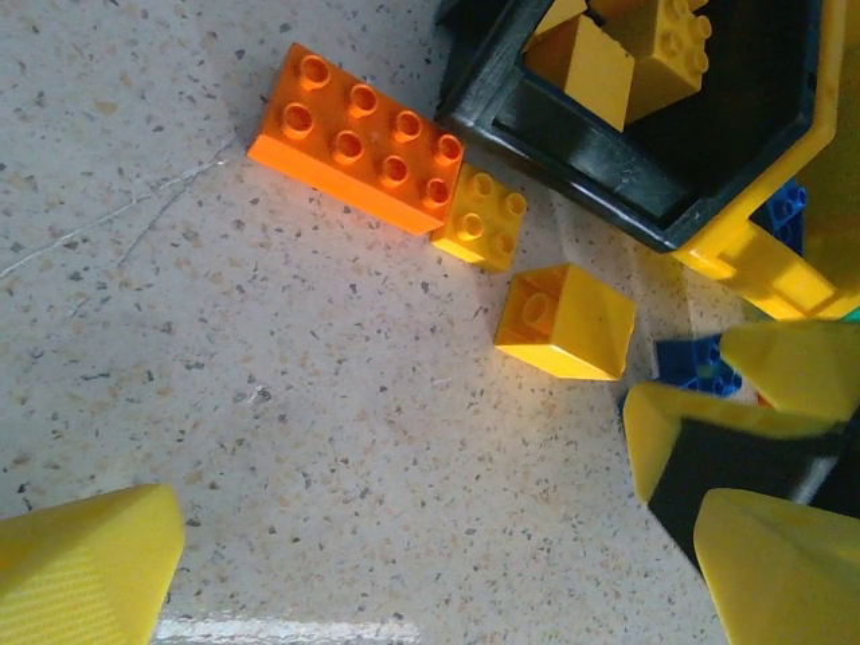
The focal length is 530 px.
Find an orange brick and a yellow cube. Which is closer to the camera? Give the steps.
Orange brick: at (332, 133), depth ~ 15.4 cm
Yellow cube: at (566, 323), depth ~ 18.3 cm
Compare the depths: 15.4 < 18.3
Answer: orange brick
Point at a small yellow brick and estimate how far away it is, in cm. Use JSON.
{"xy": [578, 57], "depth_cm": 18.9}
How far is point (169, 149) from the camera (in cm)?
14.9
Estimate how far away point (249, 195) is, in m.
0.160
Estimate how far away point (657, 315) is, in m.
0.259
